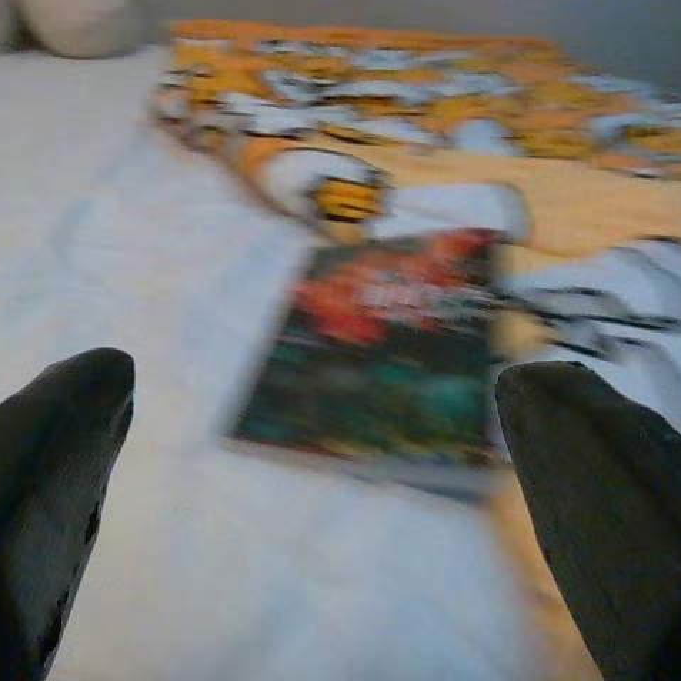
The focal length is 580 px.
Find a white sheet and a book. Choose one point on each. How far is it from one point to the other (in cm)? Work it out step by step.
White sheet: at (2, 224), depth ≈ 50.2 cm
Book: at (370, 384), depth ≈ 31.8 cm
Difference in the image plane ≈ 31.4 cm
Depth difference = 50.2 - 31.8 = 18.4 cm
Straight-line distance = √(difference in the image plane² + depth difference²) = √(31.4² + 18.4²) = 36.4 cm
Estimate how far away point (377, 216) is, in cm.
44.8
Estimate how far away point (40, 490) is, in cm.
6.4
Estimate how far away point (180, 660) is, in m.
0.237
